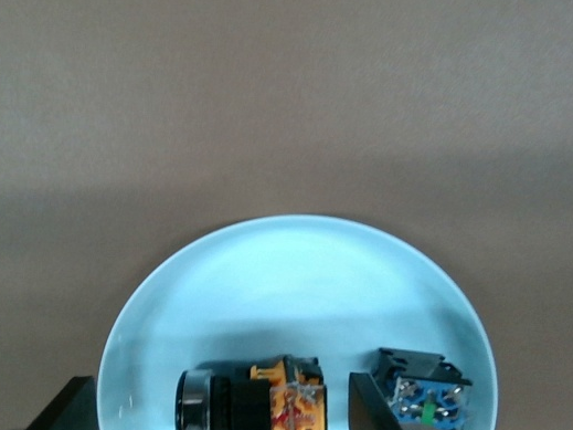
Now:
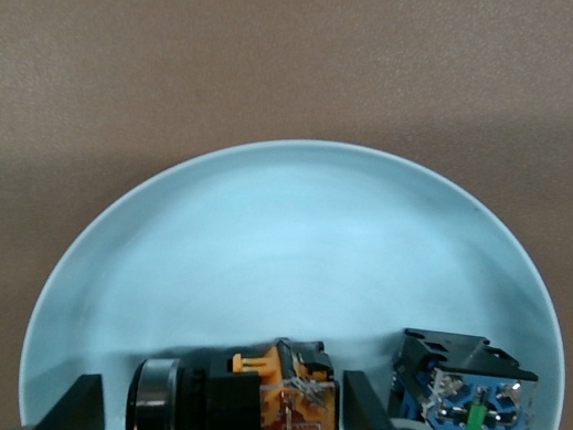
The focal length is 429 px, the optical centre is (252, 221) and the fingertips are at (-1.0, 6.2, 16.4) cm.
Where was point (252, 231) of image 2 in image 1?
[265, 275]
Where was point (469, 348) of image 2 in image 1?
[426, 362]
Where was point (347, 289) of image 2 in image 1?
[335, 317]
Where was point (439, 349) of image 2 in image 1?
[402, 363]
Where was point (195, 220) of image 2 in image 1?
[224, 267]
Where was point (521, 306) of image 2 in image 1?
[464, 332]
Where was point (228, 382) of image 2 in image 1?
[247, 386]
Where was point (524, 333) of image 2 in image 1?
[466, 350]
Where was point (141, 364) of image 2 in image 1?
[184, 373]
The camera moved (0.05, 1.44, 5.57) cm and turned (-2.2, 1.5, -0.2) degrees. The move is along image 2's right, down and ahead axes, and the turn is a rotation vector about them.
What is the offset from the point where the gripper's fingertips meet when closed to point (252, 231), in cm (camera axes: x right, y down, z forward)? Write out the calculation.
Same point in image 1: (265, 275)
Lens distortion: small
With the camera's turn undone = (265, 275) rotated by (2.2, -1.5, 0.2) degrees = (254, 258)
Disparity in y = 258 - 231 = 27 px
Pixels from centre = 258 - 221 = 37 px
Depth = (focal length · move down - pixels from centre · move ahead) / disparity = (429 · 1.44 - 37 · 5.57) / 27 = (617.76 - 206.09) / 27 = 411.67 / 27 = 15.2 cm
Right of the camera = (x - centre x) · depth / focal length = (252 - 252) · 15.2 / 429 = 0.0 cm
Down from the camera = (y - centre y) · depth / focal length = (231 - 221) · 15.2 / 429 = 0.4 cm
Offset = (right, down, depth) - fingertips = (0.0, 0.4, 15.2) - (-1.0, 6.2, 16.4) = (1.0, -5.8, -1.2) cm
Between the fingers? no
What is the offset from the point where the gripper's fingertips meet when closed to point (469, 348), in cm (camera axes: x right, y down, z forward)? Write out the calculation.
Same point in image 1: (426, 362)
Lens distortion: small
With the camera's turn undone = (426, 362) rotated by (2.2, -1.5, 0.2) degrees = (411, 343)
Disparity in x = 411 - 469 = -58 px
Pixels from centre = 411 - 252 = 159 px
Depth = (focal length · move right - pixels from centre · move ahead) / disparity = (429 · 0.05 - 159 · 5.57) / (-58) = (21.45 - 885.63) / (-58) = -864.18 / (-58) = 14.9 cm
Right of the camera = (x - centre x) · depth / focal length = (469 - 252) · 14.9 / 429 = 7.5 cm
Down from the camera = (y - centre y) · depth / focal length = (348 - 221) · 14.9 / 429 = 4.4 cm
Offset = (right, down, depth) - fingertips = (7.5, 4.4, 14.9) - (-1.0, 6.2, 16.4) = (8.5, -1.8, -1.5) cm
Between the fingers? no
